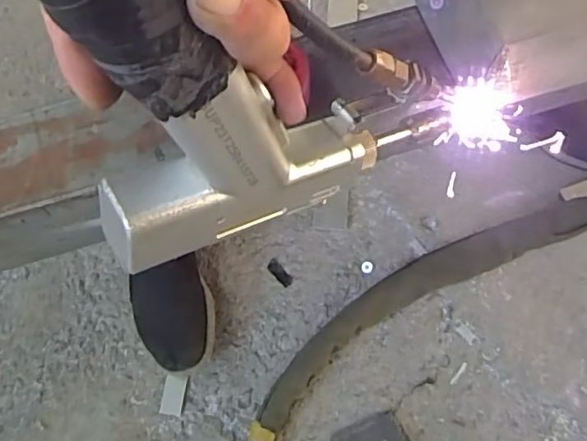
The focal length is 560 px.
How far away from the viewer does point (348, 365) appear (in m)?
0.756

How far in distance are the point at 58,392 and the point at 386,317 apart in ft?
1.475

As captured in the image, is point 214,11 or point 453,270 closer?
point 214,11

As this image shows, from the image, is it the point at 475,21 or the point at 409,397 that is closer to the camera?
the point at 475,21

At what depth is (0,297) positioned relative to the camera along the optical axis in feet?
2.621

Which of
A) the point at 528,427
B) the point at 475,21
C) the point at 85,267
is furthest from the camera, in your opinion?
the point at 85,267

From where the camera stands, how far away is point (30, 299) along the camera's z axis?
79.5cm

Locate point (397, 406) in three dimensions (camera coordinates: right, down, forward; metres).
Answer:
(0.135, 0.242, 0.733)

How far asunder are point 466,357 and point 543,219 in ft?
0.704

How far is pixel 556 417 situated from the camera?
725 millimetres

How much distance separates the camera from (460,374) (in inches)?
29.40

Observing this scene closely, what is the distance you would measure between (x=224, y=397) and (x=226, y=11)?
25.68 inches

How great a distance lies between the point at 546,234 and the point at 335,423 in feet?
1.228

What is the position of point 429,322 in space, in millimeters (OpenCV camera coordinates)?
(186, 140, 769)

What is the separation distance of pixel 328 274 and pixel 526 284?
0.274 m

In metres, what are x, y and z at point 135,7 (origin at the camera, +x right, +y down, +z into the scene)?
(-0.043, -0.057, 0.152)

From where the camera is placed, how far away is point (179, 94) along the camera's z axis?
19.0 cm

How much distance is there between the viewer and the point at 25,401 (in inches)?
29.36

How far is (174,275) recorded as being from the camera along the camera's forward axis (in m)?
0.752

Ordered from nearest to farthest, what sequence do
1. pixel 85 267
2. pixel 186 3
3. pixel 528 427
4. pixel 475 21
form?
pixel 186 3, pixel 475 21, pixel 528 427, pixel 85 267

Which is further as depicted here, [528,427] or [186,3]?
[528,427]

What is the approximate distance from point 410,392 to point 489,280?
189 millimetres

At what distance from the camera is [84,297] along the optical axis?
0.796 metres
